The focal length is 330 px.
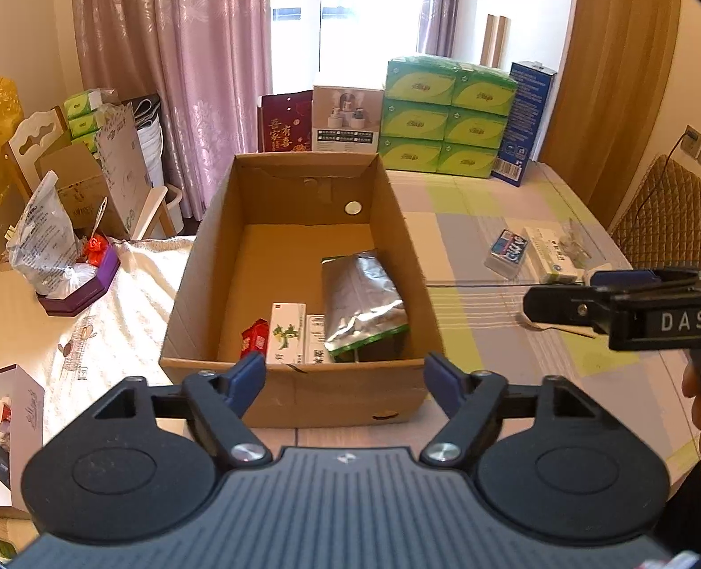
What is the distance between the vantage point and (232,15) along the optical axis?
997 millimetres

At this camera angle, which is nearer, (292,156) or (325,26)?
(292,156)

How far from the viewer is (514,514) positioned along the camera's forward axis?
0.040 m

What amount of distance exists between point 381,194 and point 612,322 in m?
0.363

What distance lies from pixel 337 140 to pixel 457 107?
9.63 inches

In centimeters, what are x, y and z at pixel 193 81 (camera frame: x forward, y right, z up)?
(117.9, -71.3, 92.0)

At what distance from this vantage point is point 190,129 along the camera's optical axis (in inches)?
52.25

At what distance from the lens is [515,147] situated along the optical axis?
0.616 meters

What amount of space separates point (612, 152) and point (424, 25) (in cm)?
95.8

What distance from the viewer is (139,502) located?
4.0 centimetres

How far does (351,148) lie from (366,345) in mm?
436

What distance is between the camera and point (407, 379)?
9.28 inches

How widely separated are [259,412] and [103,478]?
0.239 m

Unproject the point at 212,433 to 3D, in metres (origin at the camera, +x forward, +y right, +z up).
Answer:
(0.066, -0.031, -0.034)

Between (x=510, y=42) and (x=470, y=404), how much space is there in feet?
3.798

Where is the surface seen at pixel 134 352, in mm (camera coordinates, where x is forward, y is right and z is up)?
(625, -486, -157)

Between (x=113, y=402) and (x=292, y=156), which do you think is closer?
(x=113, y=402)

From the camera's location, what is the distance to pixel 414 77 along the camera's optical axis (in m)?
0.505

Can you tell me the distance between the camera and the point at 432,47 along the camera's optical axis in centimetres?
117.0

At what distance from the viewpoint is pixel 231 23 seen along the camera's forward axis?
3.366 feet

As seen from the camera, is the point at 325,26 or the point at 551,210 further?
the point at 325,26

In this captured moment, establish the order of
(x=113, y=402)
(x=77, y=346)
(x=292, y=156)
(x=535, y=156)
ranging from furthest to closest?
(x=535, y=156), (x=77, y=346), (x=292, y=156), (x=113, y=402)

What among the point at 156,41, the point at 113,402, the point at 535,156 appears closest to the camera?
the point at 113,402
